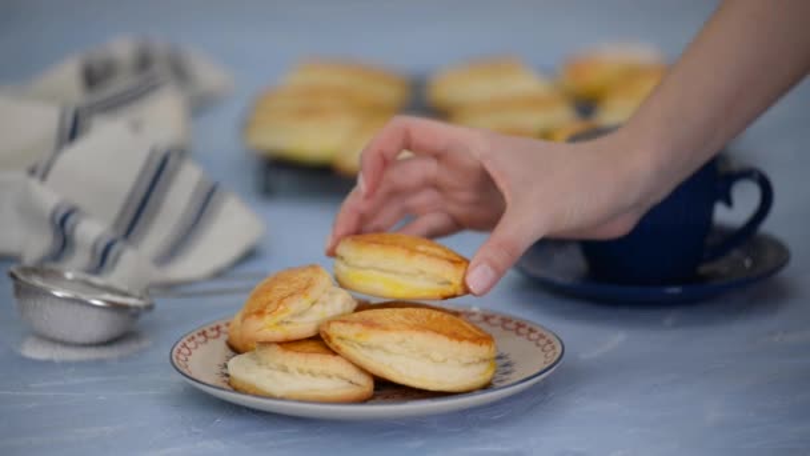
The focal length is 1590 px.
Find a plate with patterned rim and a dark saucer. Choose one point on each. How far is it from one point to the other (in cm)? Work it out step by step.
Plate with patterned rim: at (388, 400), depth ≈ 72.1 cm
Dark saucer: at (704, 283), depth ≈ 88.2 cm
Offset across the image ≈ 18.0 cm
Depth offset = 88.2 − 72.1 = 16.1 cm
Straight-line distance = √(offset across the image² + depth offset²) = √(18.0² + 16.1²) = 24.1 cm
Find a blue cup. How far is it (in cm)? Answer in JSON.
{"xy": [678, 231], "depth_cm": 88.8}
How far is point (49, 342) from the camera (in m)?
0.845
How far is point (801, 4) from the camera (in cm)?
76.7
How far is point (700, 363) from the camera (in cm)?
81.2
